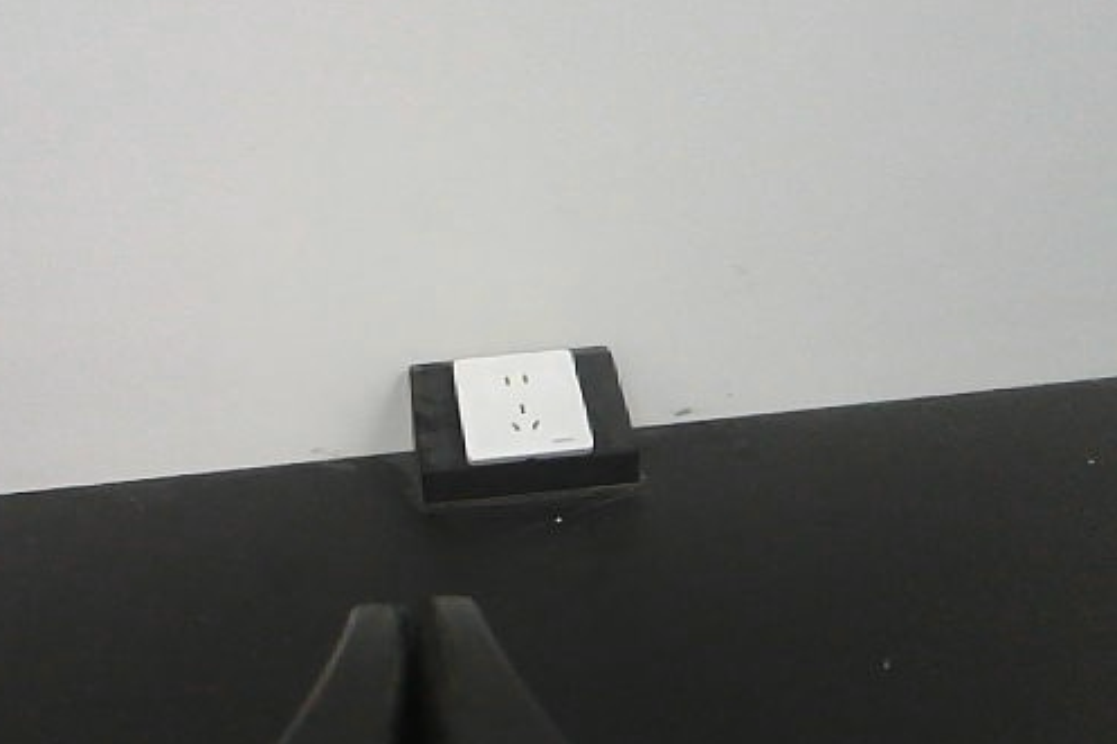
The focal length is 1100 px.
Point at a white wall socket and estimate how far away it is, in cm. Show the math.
Pixel: (518, 401)
Edges: (460, 412), (583, 400)
Apparent size = √((583 - 460)² + (412 - 400)²) = 124 px
True size ≈ 8.5 cm
Distance = focal length · true size / apparent size = 1100 · 8.5 / 124 = 75.4 cm
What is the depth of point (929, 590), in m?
0.598
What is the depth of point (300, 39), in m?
0.711
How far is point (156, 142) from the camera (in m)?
0.730
